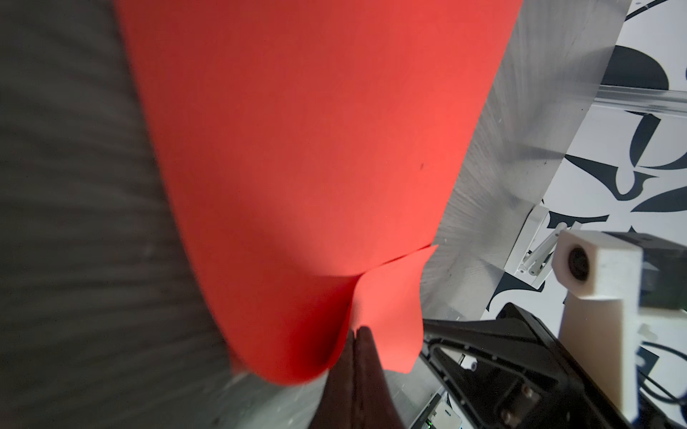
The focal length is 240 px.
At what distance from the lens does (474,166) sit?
134 millimetres

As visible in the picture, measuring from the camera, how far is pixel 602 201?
22.42 inches

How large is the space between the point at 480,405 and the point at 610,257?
106 mm

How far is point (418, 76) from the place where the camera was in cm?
6.0

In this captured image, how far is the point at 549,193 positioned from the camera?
0.627m

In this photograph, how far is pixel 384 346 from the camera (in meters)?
0.126

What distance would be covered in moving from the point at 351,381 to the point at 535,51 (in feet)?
0.553

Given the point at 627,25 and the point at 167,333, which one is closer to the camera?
the point at 167,333

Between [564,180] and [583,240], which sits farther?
[564,180]

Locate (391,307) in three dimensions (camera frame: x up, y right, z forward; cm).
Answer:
(-4.6, 2.0, 11.6)

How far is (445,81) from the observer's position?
0.226 feet

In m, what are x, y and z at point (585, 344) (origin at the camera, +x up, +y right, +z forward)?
(-0.076, 0.137, 0.139)

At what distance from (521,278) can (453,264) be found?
568mm

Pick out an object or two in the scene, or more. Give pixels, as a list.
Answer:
- paper [319,148]

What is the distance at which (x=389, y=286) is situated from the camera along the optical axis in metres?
0.105

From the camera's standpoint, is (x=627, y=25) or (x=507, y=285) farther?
(x=507, y=285)

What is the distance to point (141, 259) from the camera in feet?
0.123

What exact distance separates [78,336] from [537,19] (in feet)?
0.578
